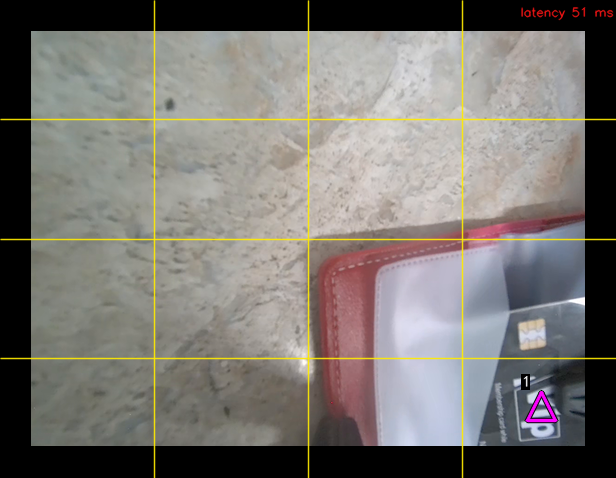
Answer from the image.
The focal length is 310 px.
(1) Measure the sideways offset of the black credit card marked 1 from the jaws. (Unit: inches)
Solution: The left/right displacement of the black credit card marked 1 relative to the tool tip is 3.3 inches to the right.
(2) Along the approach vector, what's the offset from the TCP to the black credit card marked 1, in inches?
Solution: Moving straight along its axis, the tool tip reaches the level of the black credit card marked 1 after 0.9 inches.
